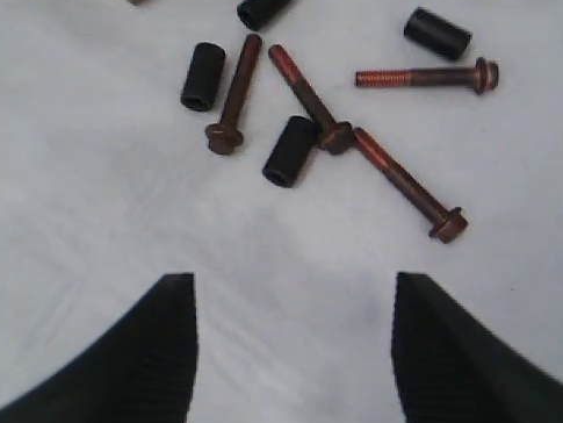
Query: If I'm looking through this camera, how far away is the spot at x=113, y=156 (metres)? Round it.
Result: 0.28
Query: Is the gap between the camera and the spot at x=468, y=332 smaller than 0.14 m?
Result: Yes.
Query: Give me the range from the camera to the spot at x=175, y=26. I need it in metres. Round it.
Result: 0.30
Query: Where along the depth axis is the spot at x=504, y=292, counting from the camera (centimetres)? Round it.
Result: 25
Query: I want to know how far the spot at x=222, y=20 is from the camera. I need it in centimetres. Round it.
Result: 30
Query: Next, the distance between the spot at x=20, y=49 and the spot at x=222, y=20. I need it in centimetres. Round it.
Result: 10
